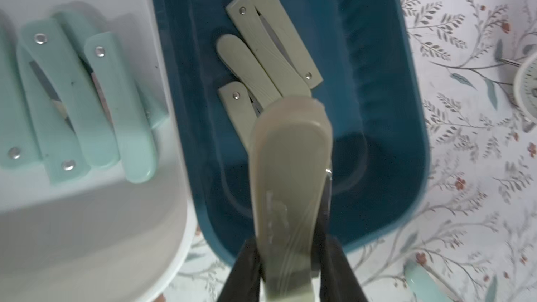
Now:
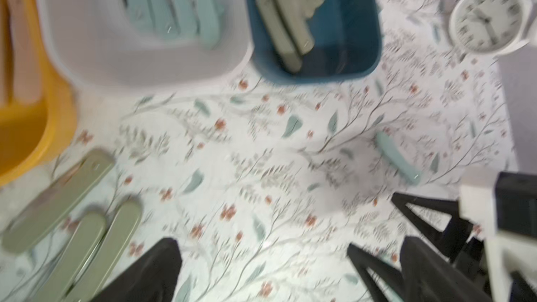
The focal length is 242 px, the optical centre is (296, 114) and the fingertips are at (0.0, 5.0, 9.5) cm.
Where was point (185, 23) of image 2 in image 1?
[95, 150]
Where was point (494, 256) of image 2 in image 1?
out of view
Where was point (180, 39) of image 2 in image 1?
[88, 177]
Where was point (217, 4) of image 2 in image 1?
[151, 108]
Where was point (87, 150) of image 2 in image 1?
out of view
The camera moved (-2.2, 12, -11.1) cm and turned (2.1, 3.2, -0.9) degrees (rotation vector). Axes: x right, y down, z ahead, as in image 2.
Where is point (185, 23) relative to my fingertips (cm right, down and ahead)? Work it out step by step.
Same point in image 1: (95, 150)
Lens distortion: small
Corrected for the turn = (95, 150) rotated by (-2.1, -3.2, 0.9) degrees = (69, 158)
Parallax in y = 158 − 23 = 135 px
Pixels from centre = 158 − 114 = 44 px
Depth = (focal length × move down − pixels from centre × move ahead) ÷ parallax = (242 × 12 − 44 × (-11.1)) ÷ 135 = (2904 − (-488.4)) ÷ 135 = 3392.4 ÷ 135 = 25.1 cm
Right of the camera ≈ -11.5 cm
Down from the camera ≈ -8.9 cm
Offset = (right, down, depth) − fingertips = (-11.5, -8.9, 25.1) − (0.0, 5.0, 9.5) = (-11.5, -13.9, 15.6) cm
Would closing now pinch that exact spot? no
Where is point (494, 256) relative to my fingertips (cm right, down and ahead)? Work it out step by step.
Same point in image 1: out of view, so can't triangulate
Depth by eye ≈ 17.8 cm
Right of the camera ≈ 14.7 cm
Down from the camera ≈ 9.8 cm
Offset = (right, down, depth) − fingertips = (14.7, 9.8, 17.8) − (0.0, 5.0, 9.5) = (14.7, 4.8, 8.3) cm
Would closing now pinch that exact spot? no
